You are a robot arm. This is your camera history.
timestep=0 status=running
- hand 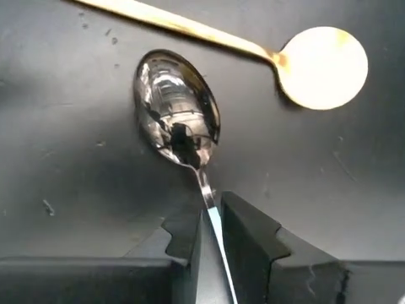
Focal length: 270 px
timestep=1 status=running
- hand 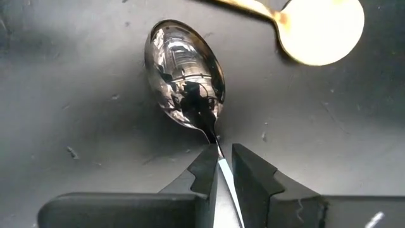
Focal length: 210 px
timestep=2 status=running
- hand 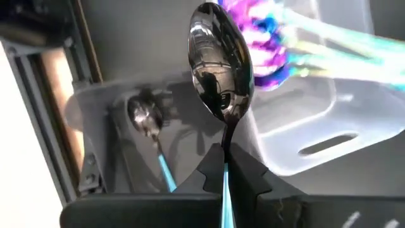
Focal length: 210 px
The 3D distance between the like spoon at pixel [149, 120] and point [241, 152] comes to 14.5 centimeters.
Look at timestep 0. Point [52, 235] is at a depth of 11.6 centimeters.
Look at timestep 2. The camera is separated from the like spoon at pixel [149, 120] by 21.5 centimeters.
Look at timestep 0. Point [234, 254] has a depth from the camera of 8.5 centimeters.
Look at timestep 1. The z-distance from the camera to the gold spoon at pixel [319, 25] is 11.0 centimeters.
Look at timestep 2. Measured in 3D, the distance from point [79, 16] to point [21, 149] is 16.1 centimeters.
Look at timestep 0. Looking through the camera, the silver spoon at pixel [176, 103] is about 11.4 centimeters away.
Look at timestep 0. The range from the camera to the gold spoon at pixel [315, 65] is 13.9 centimeters.
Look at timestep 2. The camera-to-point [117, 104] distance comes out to 23.0 centimeters.
